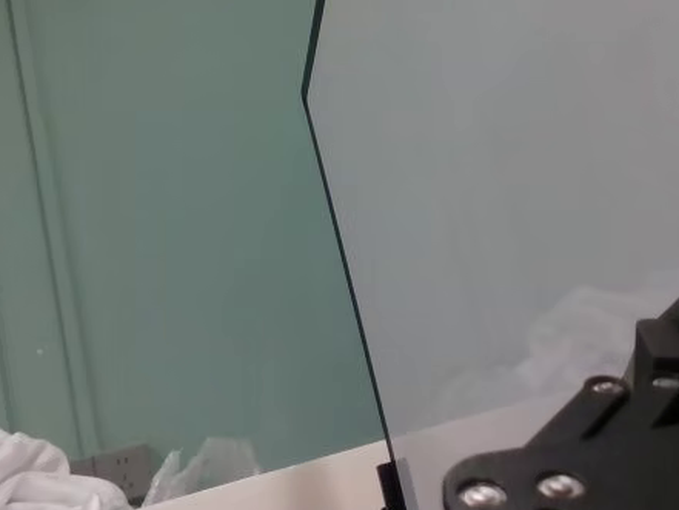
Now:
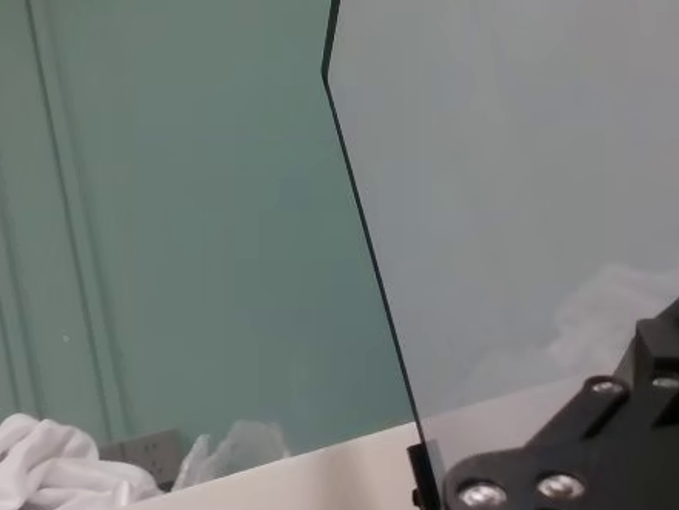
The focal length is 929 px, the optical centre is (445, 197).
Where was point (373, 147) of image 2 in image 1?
[351, 168]
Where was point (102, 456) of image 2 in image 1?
[73, 470]
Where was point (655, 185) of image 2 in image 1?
[617, 217]
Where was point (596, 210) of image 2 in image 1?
[563, 238]
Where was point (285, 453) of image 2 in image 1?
[256, 470]
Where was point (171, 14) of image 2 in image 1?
[152, 30]
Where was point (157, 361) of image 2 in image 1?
[130, 375]
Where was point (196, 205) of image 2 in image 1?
[172, 220]
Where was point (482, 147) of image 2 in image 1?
[456, 173]
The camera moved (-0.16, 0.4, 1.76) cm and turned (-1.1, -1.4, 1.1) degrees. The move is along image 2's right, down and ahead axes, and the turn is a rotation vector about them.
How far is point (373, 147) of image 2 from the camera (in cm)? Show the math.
Match in image 1: (351, 168)
Lens distortion: small
Without the rotation = (351, 168) rotated by (1.1, 1.4, -1.1) degrees = (373, 152)
Disparity in y = 152 - 147 = 5 px, too small to triangulate
Depth ≈ 84.4 cm
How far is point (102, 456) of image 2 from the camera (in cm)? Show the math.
Match in image 1: (73, 470)
Lens distortion: small
Without the rotation = (73, 470) rotated by (1.1, 1.4, -1.1) degrees = (106, 455)
Disparity in x = 106 - 102 = 4 px, too small to triangulate
Depth ≈ 150.1 cm
